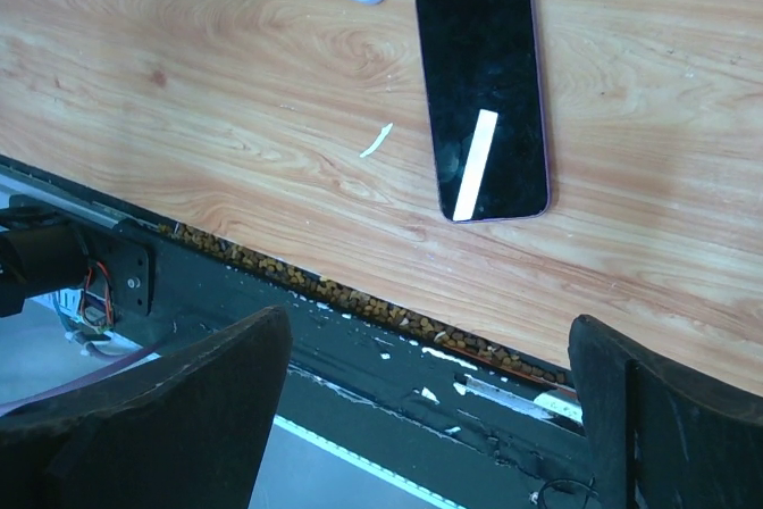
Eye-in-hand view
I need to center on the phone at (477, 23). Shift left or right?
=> It's right for the phone at (477, 23).
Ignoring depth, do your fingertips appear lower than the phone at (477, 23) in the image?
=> Yes.
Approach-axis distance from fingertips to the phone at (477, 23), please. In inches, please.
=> 8.1in in the pointing direction.
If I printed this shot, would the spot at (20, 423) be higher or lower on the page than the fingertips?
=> The spot at (20, 423) is lower in the shot.
